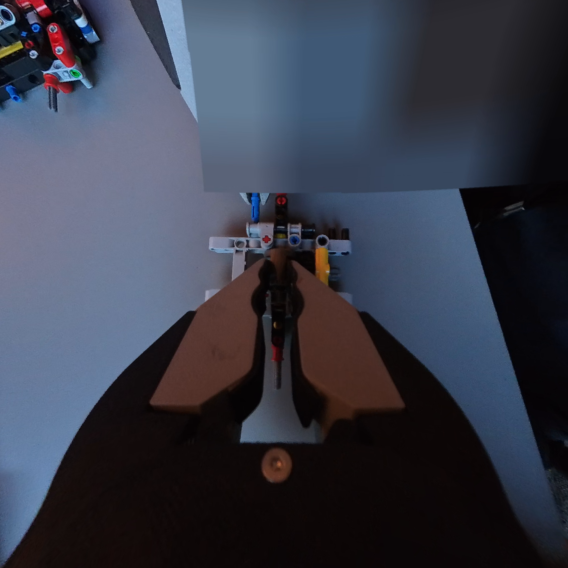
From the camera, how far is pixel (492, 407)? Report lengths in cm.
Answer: 16.2 cm
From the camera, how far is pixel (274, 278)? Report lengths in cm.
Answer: 14.3 cm
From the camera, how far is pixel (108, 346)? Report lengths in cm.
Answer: 15.8 cm
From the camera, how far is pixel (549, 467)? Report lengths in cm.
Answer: 27.6 cm
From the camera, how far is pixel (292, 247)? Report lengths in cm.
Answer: 15.0 cm
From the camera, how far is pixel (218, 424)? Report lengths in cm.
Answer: 5.9 cm
